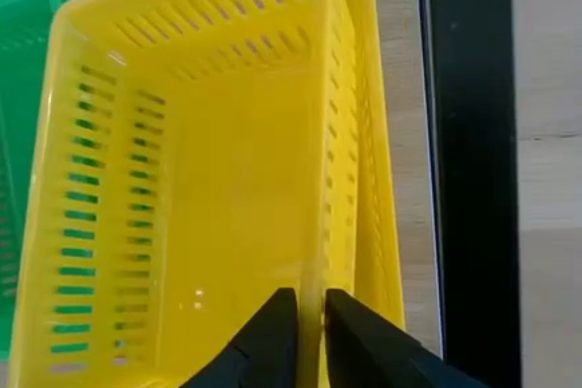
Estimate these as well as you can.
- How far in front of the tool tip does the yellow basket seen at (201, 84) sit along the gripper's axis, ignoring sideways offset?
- 0.115 metres
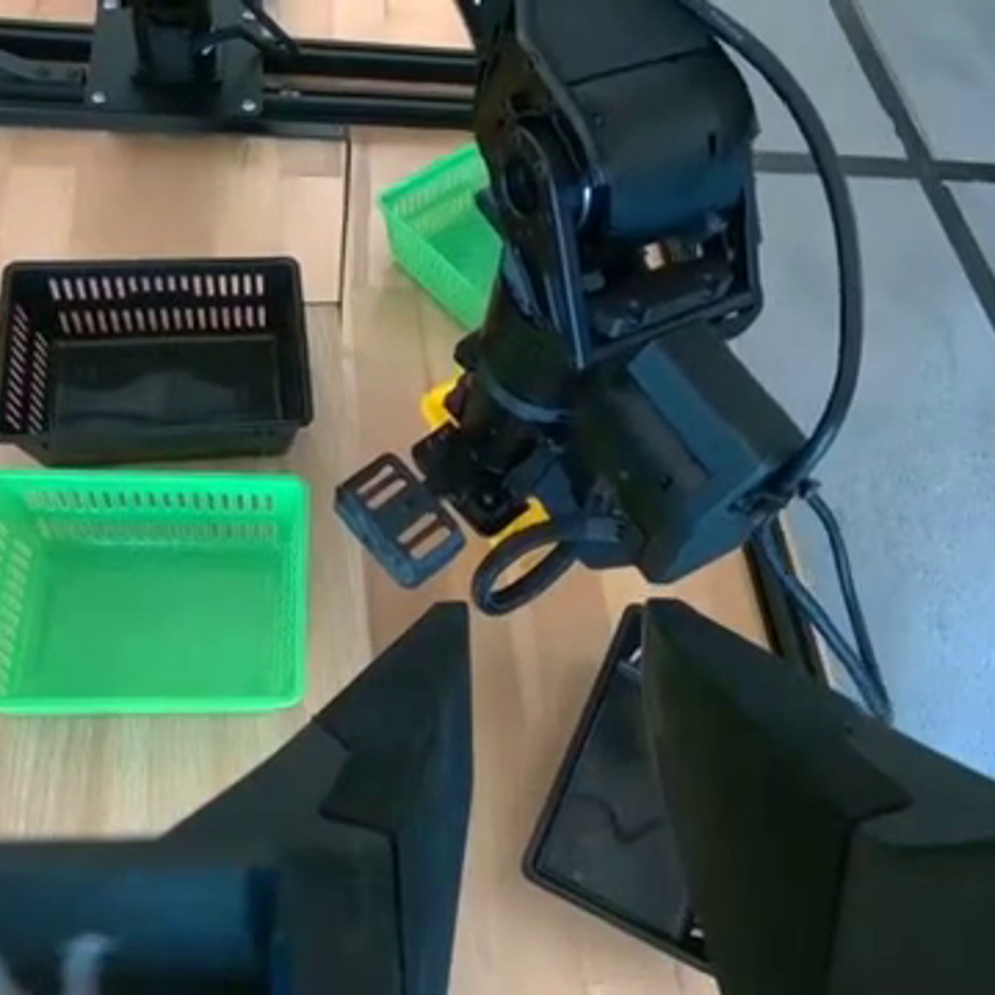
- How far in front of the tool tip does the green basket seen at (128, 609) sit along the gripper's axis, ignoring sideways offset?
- 0.329 metres
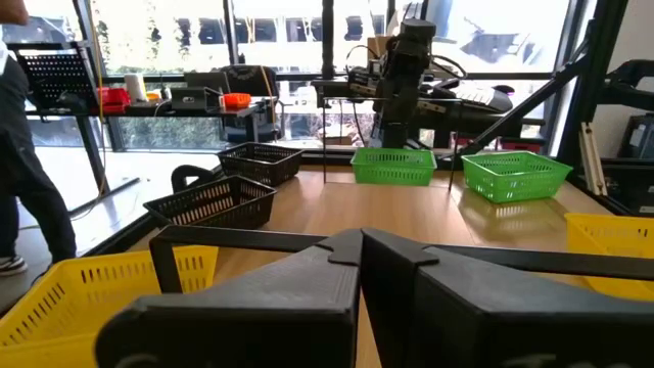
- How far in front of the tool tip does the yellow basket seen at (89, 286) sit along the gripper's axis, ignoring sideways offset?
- 0.185 metres
